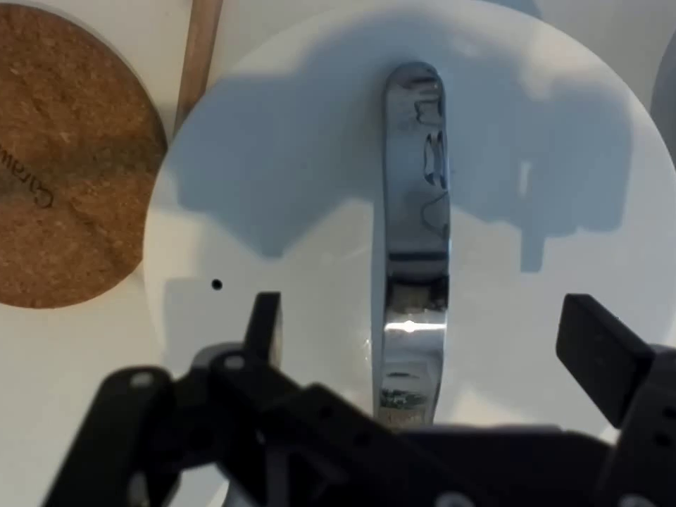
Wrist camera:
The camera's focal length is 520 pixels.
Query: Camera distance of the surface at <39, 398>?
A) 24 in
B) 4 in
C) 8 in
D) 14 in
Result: D
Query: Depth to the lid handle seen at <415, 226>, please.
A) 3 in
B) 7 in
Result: B
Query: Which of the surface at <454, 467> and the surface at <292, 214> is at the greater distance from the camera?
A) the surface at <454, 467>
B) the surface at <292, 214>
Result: B
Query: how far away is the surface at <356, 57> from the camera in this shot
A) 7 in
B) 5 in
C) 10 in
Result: A
